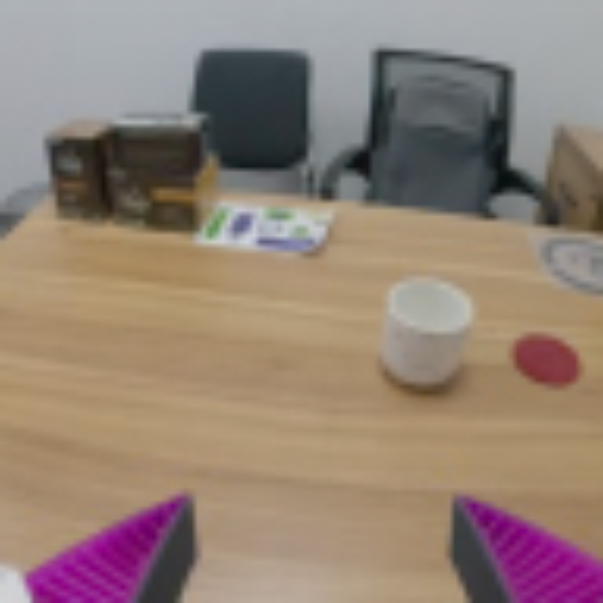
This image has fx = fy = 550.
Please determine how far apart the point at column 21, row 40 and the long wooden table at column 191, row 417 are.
199.5 centimetres
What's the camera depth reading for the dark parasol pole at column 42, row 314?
dark parasol pole not visible
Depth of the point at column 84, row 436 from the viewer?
50.2 centimetres
